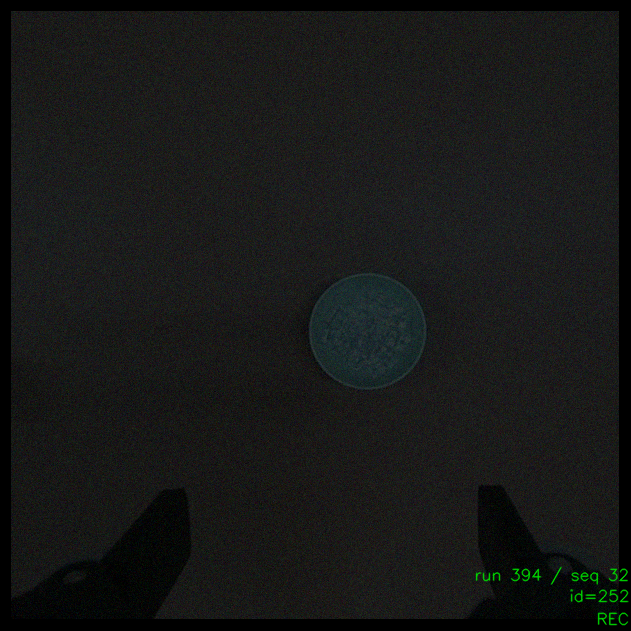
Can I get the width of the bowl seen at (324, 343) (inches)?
5.5 inches, roughly.

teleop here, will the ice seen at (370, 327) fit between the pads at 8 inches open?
yes

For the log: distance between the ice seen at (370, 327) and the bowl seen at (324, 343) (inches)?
It's about 2.3 inches.

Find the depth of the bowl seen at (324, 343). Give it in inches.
The bowl seen at (324, 343) sits about 23.3 inches away.

